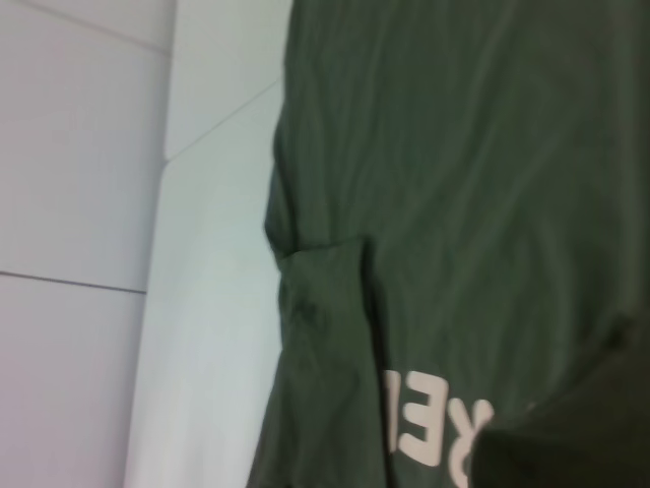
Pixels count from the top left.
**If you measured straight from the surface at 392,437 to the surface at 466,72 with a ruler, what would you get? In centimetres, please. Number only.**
23.6

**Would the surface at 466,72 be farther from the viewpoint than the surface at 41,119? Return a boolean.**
false

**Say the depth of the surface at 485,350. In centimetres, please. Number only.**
34.2

